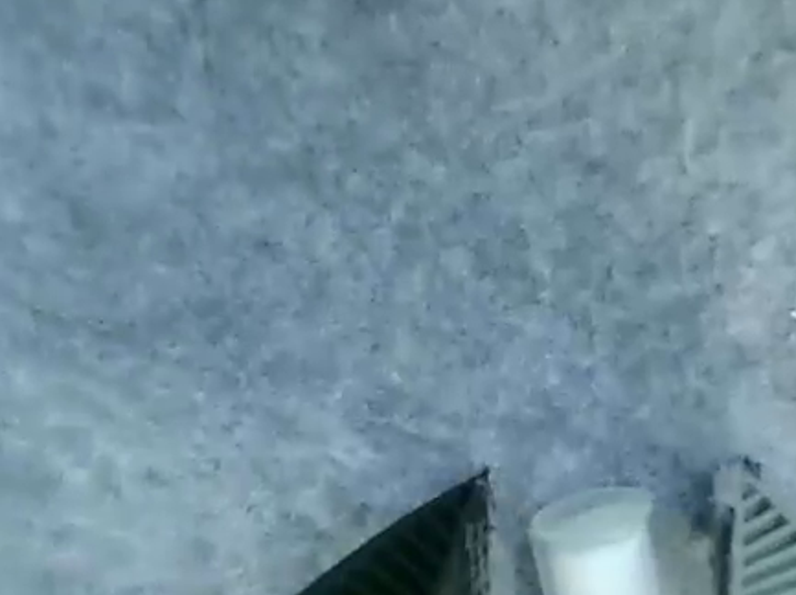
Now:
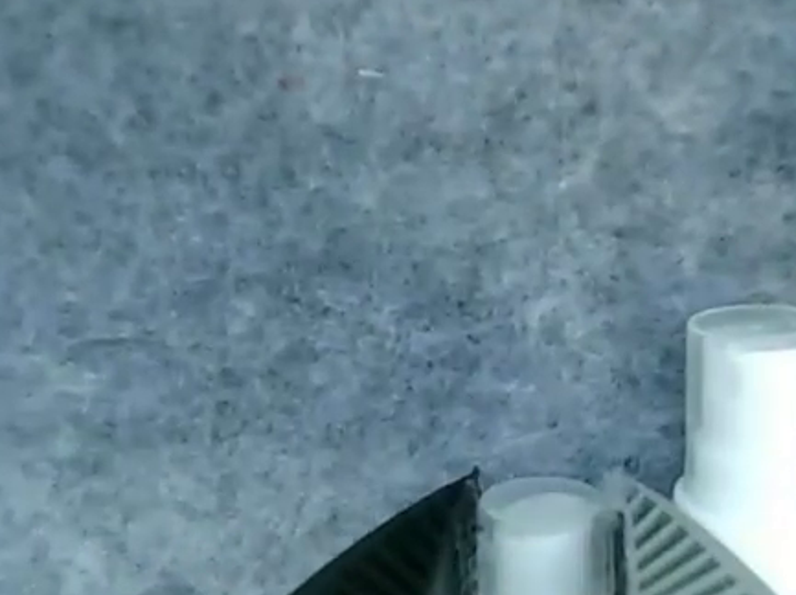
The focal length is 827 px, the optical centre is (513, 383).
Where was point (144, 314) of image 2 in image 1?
[460, 422]
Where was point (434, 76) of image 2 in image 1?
out of view
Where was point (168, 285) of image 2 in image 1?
[500, 407]
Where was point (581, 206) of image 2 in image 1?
out of view
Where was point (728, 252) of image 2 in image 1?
out of view
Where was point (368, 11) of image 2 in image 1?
out of view
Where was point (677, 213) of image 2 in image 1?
out of view
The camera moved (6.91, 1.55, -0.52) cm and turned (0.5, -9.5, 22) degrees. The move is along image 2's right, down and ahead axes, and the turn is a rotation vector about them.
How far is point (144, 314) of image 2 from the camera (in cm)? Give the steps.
In image 1: (460, 422)
Lens distortion: small
Corrected for the turn = (460, 422) rotated by (-0.5, 9.5, -22) degrees = (614, 420)
Shift in x = 614 - 144 = 470 px
Pixels from centre = 614 - 513 = 101 px
Depth = (focal length * move right - pixels from centre * move ahead) / shift = (827 * 6.91 - 101 * (-0.52)) / 470 = (5714.57 - (-52.52)) / 470 = 5767.09 / 470 = 12.3 cm
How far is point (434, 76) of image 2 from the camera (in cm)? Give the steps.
In image 1: out of view, so can't triangulate
Depth ≈ 11.0 cm
